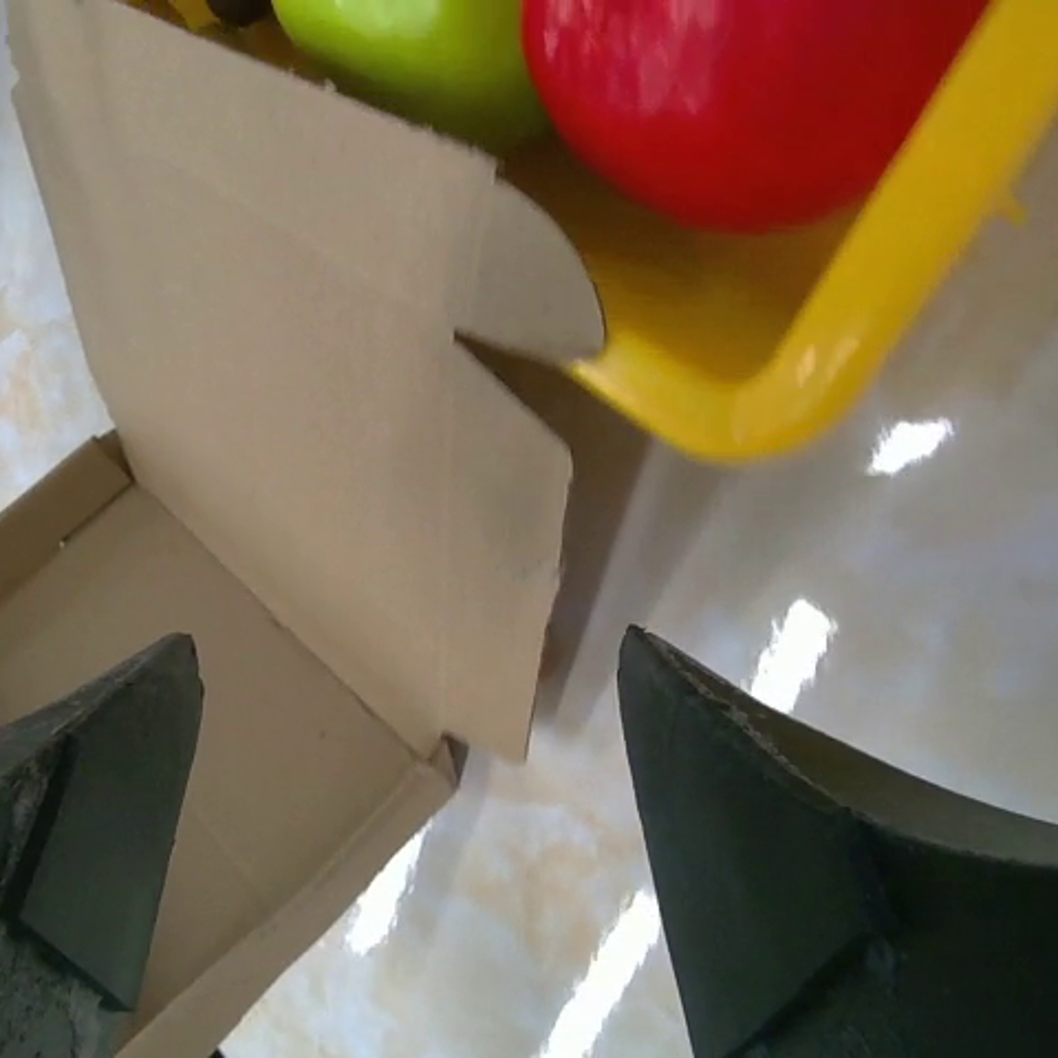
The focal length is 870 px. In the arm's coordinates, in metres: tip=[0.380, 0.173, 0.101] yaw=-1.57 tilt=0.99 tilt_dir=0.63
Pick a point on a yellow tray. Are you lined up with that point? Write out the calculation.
Yellow tray: at (748, 340)
Where the gripper would land if lowered vertically: (556, 610)
Offset right in the image ≈ 0.041 m
Offset up in the image ≈ 0.054 m
Image right, in the arm's axes = (cos(yaw), sin(yaw)) = (cos(-1.57), sin(-1.57)) = (0.001, -1.000)
Image up, in the arm's axes = (-sin(yaw), cos(yaw)) = (1.000, 0.001)
Move = offset right × image right + offset up × image up = 0.041 × (0.001, -1.000) + 0.054 × (1.000, 0.001) = (0.054, -0.041) m
Target = tip + move = (0.380, 0.173) + (0.054, -0.041) = (0.434, 0.132) m
Distance to move = √(0.054² + (-0.041)²) = 0.068 m
Lined up (within 0.02 m)? 0.068 ≥ 0.02, so no
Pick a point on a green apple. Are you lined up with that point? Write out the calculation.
Green apple: at (439, 65)
Where the gripper would land if lowered vertically: (556, 610)
Offset right in the image ≈ -0.017 m
Offset up in the image ≈ 0.107 m
Image right, in the arm's axes = (cos(yaw), sin(yaw)) = (cos(-1.57), sin(-1.57)) = (0.001, -1.000)
Image up, in the arm's axes = (-sin(yaw), cos(yaw)) = (1.000, 0.001)
Move = offset right × image right + offset up × image up = -0.017 × (0.001, -1.000) + 0.107 × (1.000, 0.001) = (0.107, 0.017) m
Target = tip + move = (0.380, 0.173) + (0.107, 0.017) = (0.487, 0.190) m
Distance to move = √(0.107² + 0.017²) = 0.108 m
Lined up (within 0.02 m)? 0.108 ≥ 0.02, so no
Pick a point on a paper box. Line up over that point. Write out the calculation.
Paper box: at (322, 494)
Where the gripper would land if lowered vertically: (556, 610)
Offset right in the image ≈ -0.078 m
Offset up in the image ≈ 0.019 m
Image right, in the arm's axes = (cos(yaw), sin(yaw)) = (cos(-1.57), sin(-1.57)) = (0.001, -1.000)
Image up, in the arm's axes = (-sin(yaw), cos(yaw)) = (1.000, 0.001)
Move = offset right × image right + offset up × image up = -0.078 × (0.001, -1.000) + 0.019 × (1.000, 0.001) = (0.019, 0.078) m
Target = tip + move = (0.380, 0.173) + (0.019, 0.078) = (0.399, 0.251) m
Distance to move = √(0.019² + 0.078²) = 0.080 m
Lined up before moving (within 0.02 m)? 0.080 ≥ 0.02, so no
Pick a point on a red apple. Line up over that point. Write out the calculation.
Red apple: at (743, 115)
Where the gripper would land if lowered vertically: (556, 610)
Offset right in the image ≈ 0.046 m
Offset up in the image ≈ 0.084 m
Image right, in the arm's axes = (cos(yaw), sin(yaw)) = (cos(-1.57), sin(-1.57)) = (0.001, -1.000)
Image up, in the arm's axes = (-sin(yaw), cos(yaw)) = (1.000, 0.001)
Move = offset right × image right + offset up × image up = 0.046 × (0.001, -1.000) + 0.084 × (1.000, 0.001) = (0.084, -0.046) m
Target = tip + move = (0.380, 0.173) + (0.084, -0.046) = (0.464, 0.127) m
Distance to move = √(0.084² + (-0.046)²) = 0.096 m
Lined up before moving (within 0.02 m)? 0.096 ≥ 0.02, so no
